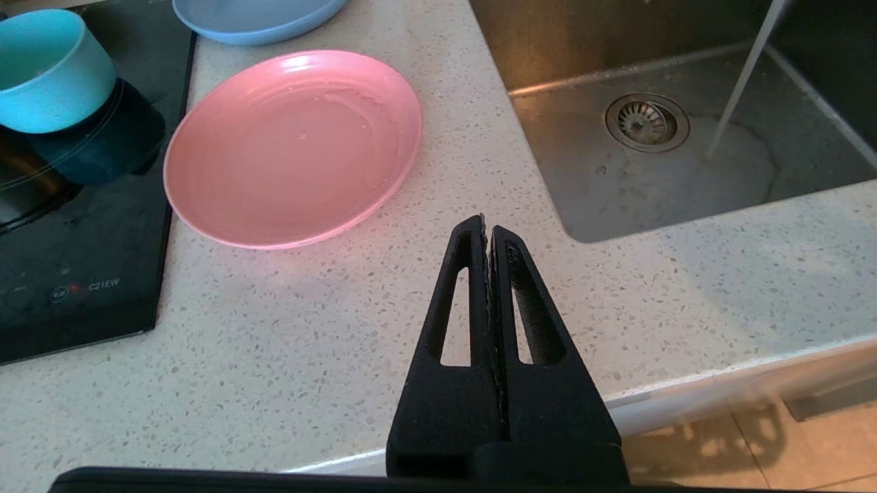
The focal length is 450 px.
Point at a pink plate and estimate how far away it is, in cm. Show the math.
Location: (290, 156)
Edges: (168, 199), (418, 102)
Apparent size = √((418 − 168)² + (199 − 102)²) = 268 px
Real size ≈ 19.8 cm
Distance = focal length × real size ÷ apparent size = 450 × 19.8 ÷ 268 = 33.2 cm
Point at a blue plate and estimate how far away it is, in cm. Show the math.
Location: (233, 21)
Edges: (183, 22), (324, 22)
Apparent size = 324 − 183 = 141 px
Real size ≈ 13.3 cm
Distance = focal length × real size ÷ apparent size = 450 × 13.3 ÷ 141 = 42.4 cm
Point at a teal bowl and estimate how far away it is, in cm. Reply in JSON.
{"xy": [41, 50], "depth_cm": 40.5}
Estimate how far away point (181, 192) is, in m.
0.324
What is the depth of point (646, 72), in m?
0.669
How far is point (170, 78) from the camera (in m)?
0.428
